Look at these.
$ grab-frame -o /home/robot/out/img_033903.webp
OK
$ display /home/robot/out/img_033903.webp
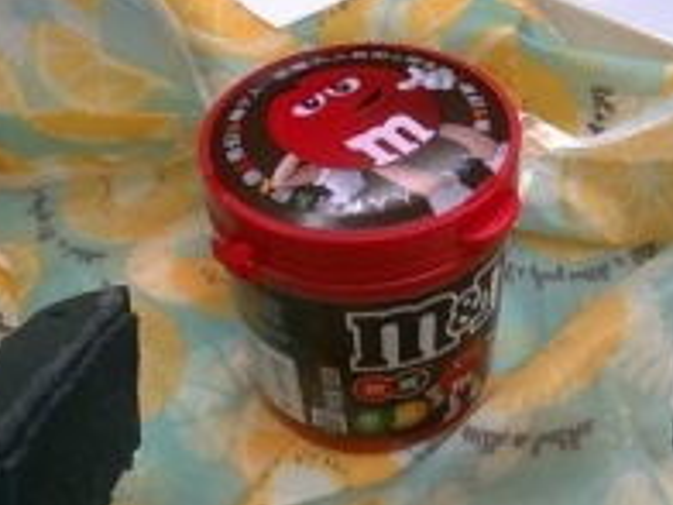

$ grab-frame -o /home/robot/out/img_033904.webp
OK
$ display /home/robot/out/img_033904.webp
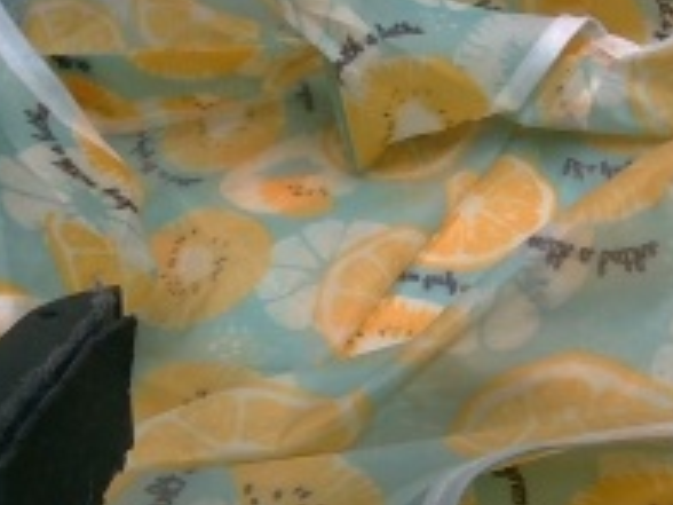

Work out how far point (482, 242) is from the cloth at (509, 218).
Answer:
0.5 in
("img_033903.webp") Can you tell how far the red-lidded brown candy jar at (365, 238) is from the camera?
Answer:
5.1 in
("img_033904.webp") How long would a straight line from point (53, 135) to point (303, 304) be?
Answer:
3.0 in
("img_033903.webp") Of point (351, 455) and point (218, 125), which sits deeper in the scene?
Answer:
point (351, 455)
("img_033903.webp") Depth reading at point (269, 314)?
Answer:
6.0 in
